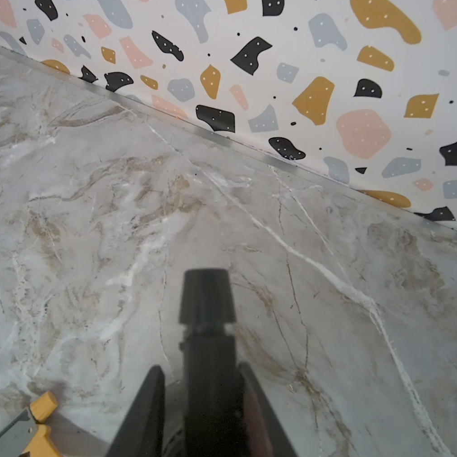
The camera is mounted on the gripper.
Per the wrist feed, pointing the jaws at the grey-and-orange nozzle at 26,445 needs a move down.
Along where the gripper points, the separation between its tips and the grey-and-orange nozzle at 26,445 is 0.059 m.
From the fingertips, the distance to the black nozzle at 207,314 comes to 0.030 m.
Relative to my fingers, the grey-and-orange nozzle at 26,445 is on my left.
